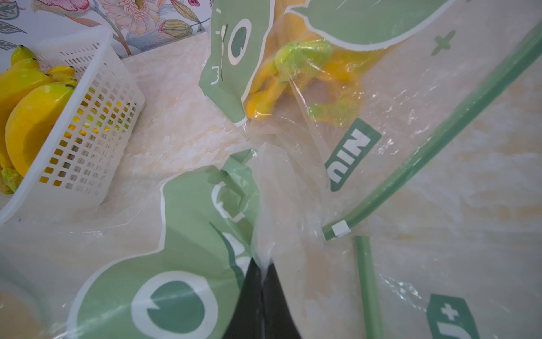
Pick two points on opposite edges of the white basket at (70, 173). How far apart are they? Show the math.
Real size ≈ 23.5 cm
Edges: (62, 206), (94, 27)
Apparent size = sqrt((94 - 62)^2 + (206 - 27)^2) = 182 px
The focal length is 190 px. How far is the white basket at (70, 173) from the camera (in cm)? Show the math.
Distance = focal length * real size / apparent size = 190 * 23.5 / 182 = 24.5 cm
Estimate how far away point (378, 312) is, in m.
0.159
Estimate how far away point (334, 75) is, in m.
0.153
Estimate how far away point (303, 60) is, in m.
0.149
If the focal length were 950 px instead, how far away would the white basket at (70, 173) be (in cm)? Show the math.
Distance = focal length * real size / apparent size = 950 * 23.5 / 182 = 122.7 cm
